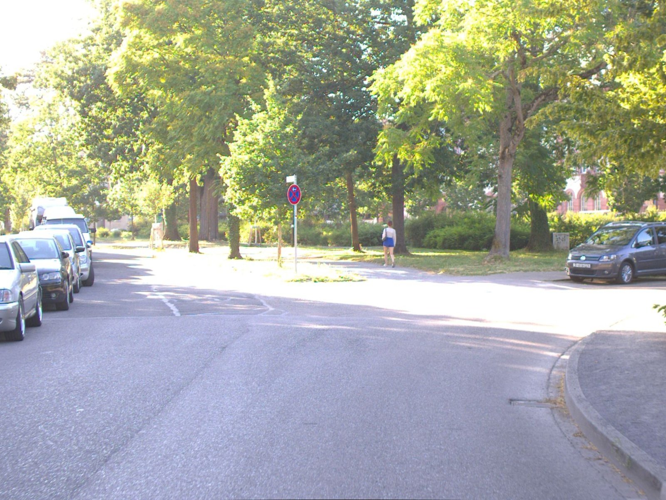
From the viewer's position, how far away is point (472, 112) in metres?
48.2

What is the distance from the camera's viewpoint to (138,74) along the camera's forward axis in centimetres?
6233

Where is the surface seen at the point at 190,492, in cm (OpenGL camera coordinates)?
(-82, -138, -820)

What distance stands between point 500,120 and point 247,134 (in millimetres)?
16259

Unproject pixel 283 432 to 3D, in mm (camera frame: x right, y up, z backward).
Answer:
(-370, -1353, -10646)

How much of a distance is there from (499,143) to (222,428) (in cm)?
4275

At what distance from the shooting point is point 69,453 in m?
9.55

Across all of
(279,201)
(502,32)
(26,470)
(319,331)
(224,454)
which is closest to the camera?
(26,470)

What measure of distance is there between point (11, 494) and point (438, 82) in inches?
1326

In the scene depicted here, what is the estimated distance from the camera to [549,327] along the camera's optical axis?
73.1 ft

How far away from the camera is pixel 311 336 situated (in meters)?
19.6

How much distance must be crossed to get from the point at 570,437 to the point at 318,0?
49250mm

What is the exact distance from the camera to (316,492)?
8.39 m

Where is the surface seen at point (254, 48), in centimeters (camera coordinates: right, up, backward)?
(-326, 826, -5910)

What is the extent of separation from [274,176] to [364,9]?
39.8ft

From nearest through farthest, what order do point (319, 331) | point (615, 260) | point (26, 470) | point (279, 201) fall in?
point (26, 470) < point (319, 331) < point (615, 260) < point (279, 201)

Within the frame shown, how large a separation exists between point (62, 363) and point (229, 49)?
52112 millimetres

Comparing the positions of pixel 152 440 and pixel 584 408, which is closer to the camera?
pixel 152 440

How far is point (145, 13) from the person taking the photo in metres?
60.4

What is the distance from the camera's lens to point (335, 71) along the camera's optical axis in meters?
58.2

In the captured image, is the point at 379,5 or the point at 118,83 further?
the point at 118,83

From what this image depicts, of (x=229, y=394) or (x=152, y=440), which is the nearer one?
(x=152, y=440)

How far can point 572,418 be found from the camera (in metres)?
12.3
